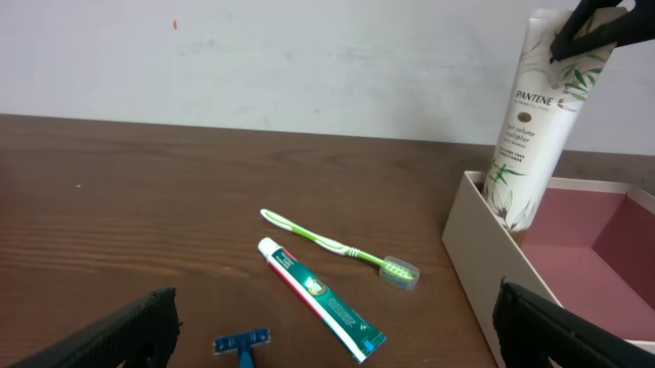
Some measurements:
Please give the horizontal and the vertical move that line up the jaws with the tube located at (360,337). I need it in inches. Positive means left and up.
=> -1.0, -6.1
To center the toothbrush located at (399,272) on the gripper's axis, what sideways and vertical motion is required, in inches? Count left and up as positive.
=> -2.7, -5.6
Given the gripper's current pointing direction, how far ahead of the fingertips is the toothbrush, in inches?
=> 7.0
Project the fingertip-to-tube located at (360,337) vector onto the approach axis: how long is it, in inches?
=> 4.4
